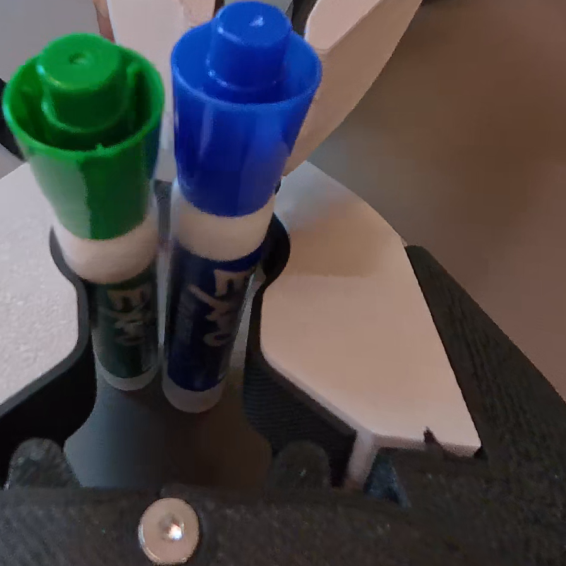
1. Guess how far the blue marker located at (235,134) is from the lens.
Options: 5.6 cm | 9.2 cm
5.6 cm
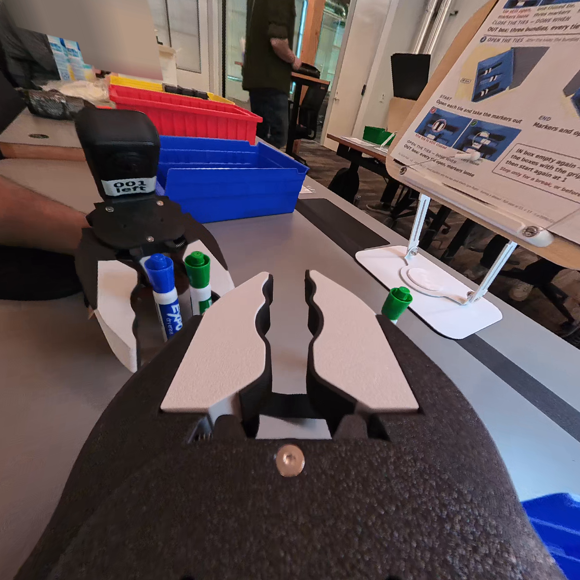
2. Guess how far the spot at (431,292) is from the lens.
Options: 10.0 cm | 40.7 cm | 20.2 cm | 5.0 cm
40.7 cm
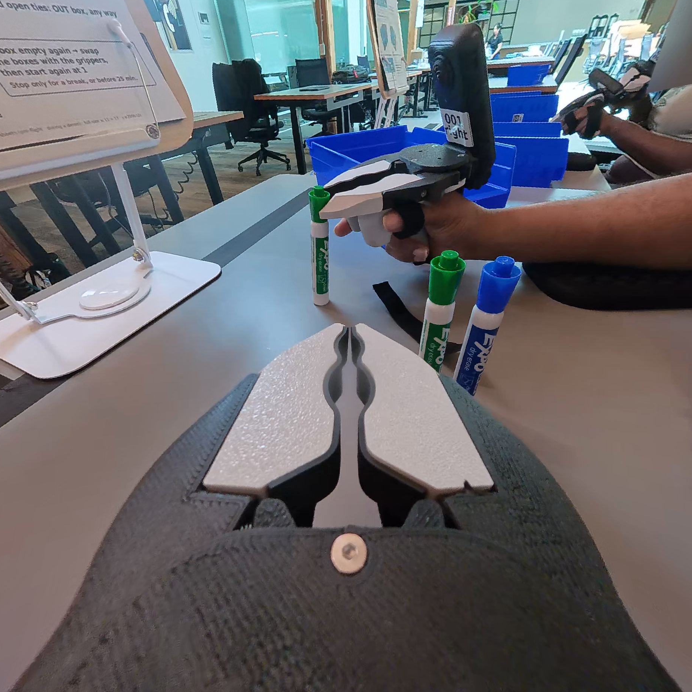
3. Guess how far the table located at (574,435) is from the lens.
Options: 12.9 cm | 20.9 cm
20.9 cm
